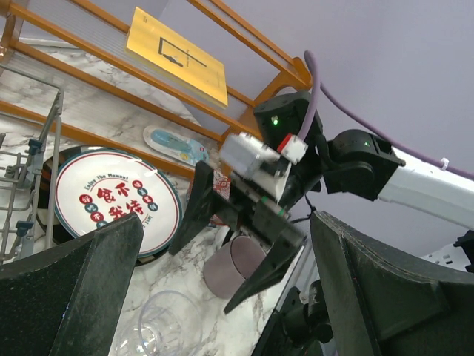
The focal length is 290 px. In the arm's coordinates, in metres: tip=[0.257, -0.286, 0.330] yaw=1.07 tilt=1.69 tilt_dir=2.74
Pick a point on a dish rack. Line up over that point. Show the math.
Dish rack: at (20, 176)
Where the gripper would land: below the image
Offset right in the image ≈ -0.134 m
Offset up in the image ≈ 0.184 m
Image right, in the arm's axes = (cos(yaw), sin(yaw)) = (cos(1.07), sin(1.07)) = (0.480, 0.877)
Image up, in the arm's axes = (-sin(yaw), cos(yaw)) = (-0.877, 0.480)
Move = offset right * image right + offset up * image up = -0.134 * (0.480, 0.877) + 0.184 * (-0.877, 0.480) = (-0.226, -0.029) m
Target = tip + move = (0.257, -0.286) + (-0.226, -0.029) = (0.031, -0.315) m
Length of the move = sqrt((-0.226)^2 + (-0.029)^2) = 0.228 m
Lined up before moving (within 0.02 m)? 0.228 >= 0.02, so no
